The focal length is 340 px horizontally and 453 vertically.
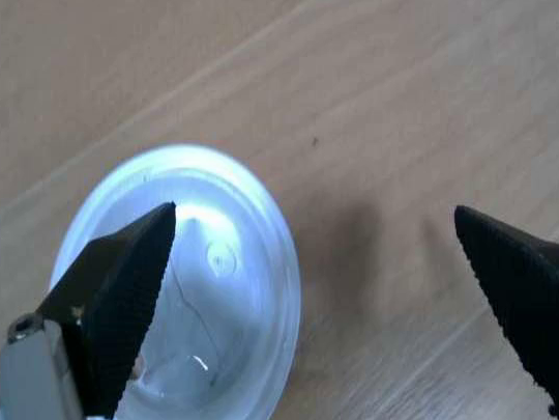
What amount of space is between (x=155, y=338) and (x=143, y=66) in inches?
3.86

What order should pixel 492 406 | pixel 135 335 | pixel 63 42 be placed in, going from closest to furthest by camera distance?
pixel 135 335 < pixel 492 406 < pixel 63 42

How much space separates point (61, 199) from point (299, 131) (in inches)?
4.43

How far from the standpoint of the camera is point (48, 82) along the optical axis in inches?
6.36

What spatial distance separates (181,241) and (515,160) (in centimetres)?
16.4

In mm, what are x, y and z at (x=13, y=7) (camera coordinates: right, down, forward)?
(-135, -77, 168)

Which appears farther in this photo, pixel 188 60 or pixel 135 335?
pixel 188 60

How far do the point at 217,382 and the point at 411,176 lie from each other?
0.372 feet

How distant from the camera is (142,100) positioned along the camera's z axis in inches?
6.37

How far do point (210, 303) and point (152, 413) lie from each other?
0.132ft

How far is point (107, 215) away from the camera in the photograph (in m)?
0.147

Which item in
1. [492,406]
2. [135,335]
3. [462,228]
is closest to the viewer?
[135,335]

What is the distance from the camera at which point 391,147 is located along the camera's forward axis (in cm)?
16.3

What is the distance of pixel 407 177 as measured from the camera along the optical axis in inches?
6.32

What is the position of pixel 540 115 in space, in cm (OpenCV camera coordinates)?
(13.5, -3.6, 17.0)

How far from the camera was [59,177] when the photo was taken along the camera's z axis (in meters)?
0.153

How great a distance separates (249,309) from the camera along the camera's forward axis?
145 millimetres

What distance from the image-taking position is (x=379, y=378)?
5.64 inches

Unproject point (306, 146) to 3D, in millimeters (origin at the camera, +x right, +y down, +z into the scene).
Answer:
(13, -23, 161)

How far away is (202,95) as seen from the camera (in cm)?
16.4

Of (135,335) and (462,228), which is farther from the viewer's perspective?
(462,228)

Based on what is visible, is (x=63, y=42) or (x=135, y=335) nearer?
(x=135, y=335)
